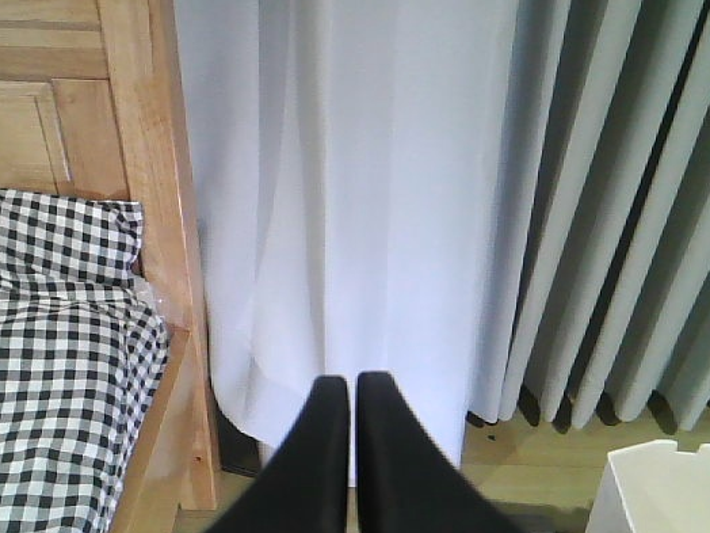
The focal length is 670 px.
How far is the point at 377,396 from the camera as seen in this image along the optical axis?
0.11m

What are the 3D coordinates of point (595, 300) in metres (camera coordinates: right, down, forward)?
(0.413, 0.058, 1.161)

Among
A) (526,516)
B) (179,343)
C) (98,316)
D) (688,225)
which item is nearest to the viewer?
(98,316)

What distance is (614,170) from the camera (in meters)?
1.03

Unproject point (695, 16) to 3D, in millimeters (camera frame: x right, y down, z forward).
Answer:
(443, -325, 876)

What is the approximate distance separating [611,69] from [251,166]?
51.2cm

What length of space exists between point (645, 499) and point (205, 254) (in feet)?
2.05

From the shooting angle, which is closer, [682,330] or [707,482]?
[707,482]

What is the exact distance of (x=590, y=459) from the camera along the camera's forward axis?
1.30 meters

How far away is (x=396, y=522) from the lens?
0.07 m

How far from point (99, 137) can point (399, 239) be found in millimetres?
411

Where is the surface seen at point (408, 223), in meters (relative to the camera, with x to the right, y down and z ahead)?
(0.075, -0.061, 0.933)

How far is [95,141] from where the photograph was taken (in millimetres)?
777

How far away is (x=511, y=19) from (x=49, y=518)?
2.325ft

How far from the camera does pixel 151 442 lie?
754mm

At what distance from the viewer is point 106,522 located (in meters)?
0.63

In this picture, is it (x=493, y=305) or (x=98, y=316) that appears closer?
(x=98, y=316)

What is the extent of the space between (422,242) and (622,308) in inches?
16.80

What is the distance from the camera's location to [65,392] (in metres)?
0.64

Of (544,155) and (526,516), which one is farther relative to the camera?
(526,516)

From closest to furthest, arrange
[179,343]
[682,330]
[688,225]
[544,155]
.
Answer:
[179,343], [544,155], [688,225], [682,330]

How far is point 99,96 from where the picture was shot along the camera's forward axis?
2.440ft

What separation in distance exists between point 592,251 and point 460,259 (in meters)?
0.29
